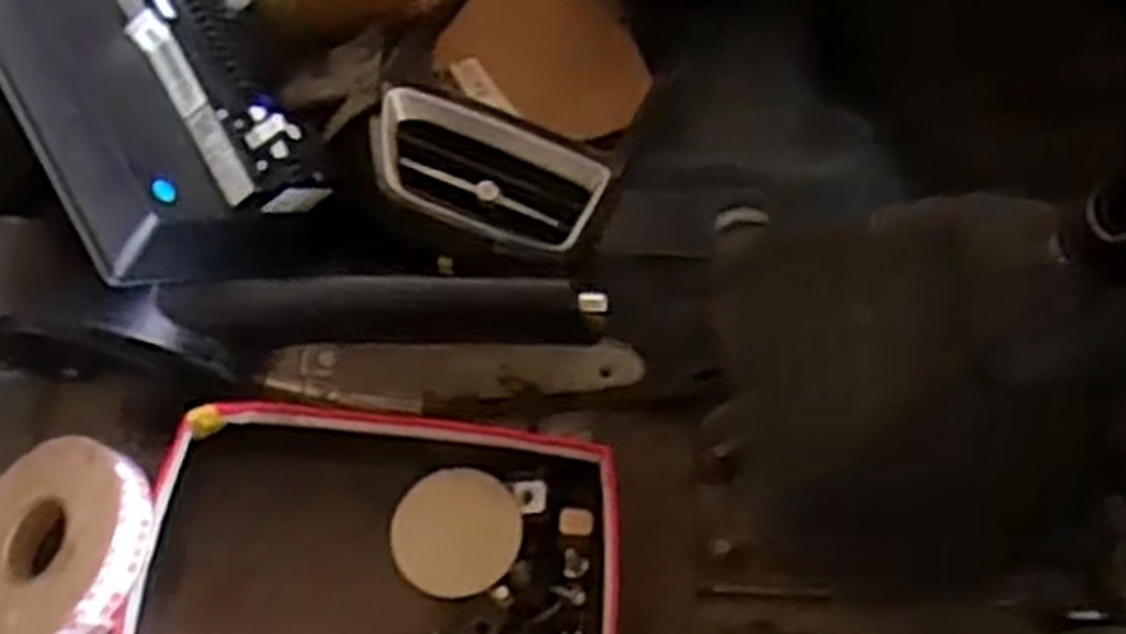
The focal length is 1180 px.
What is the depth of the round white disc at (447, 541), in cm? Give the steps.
Opposite edges: (388, 533), (523, 533)
True size ≈ 6.6 cm
Size in pixels = 523 - 388 = 135 px
Depth = focal length · true size / size in pixels = 1180 · 6.6 / 135 = 57.7 cm
